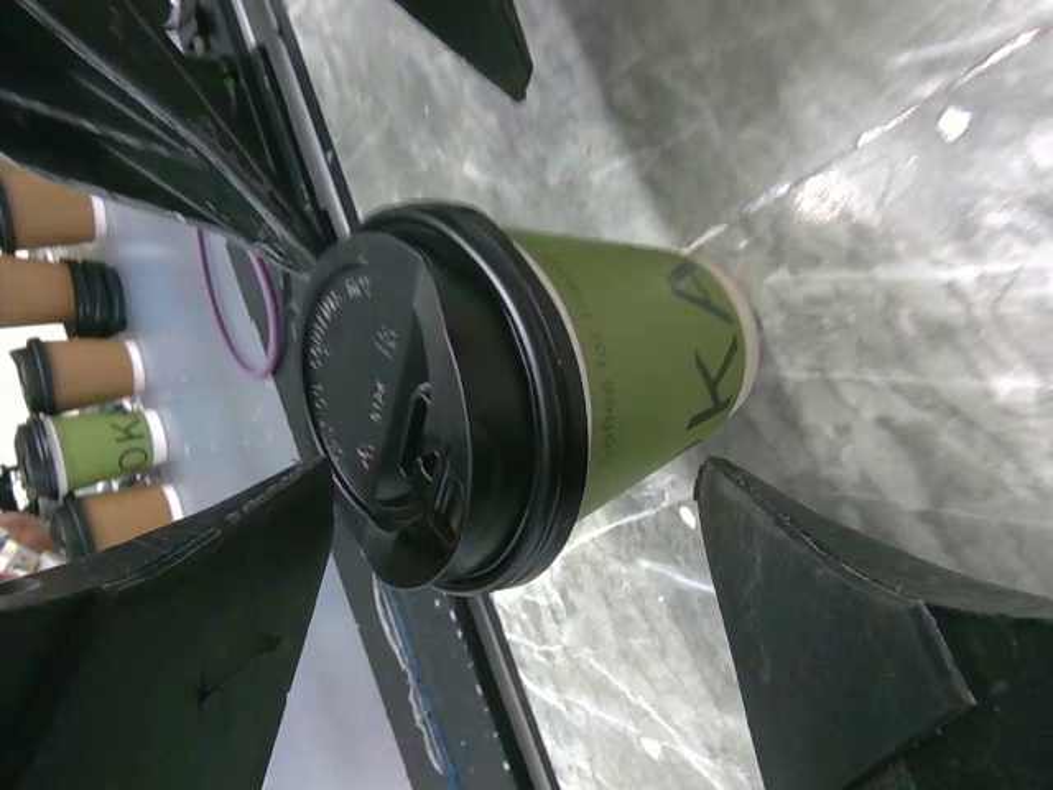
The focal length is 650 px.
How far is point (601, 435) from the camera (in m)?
0.132
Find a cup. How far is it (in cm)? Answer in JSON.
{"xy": [502, 379], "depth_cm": 11.7}
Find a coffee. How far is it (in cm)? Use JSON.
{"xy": [68, 374], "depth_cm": 65.9}
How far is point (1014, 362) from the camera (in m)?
0.157
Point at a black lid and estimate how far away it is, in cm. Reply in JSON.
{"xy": [30, 361], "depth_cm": 64.7}
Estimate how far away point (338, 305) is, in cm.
14.3
